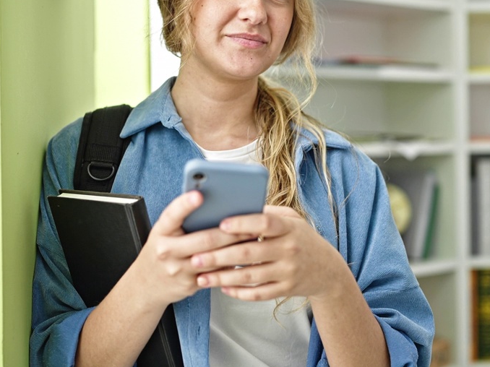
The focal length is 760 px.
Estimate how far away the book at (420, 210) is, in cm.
273.0
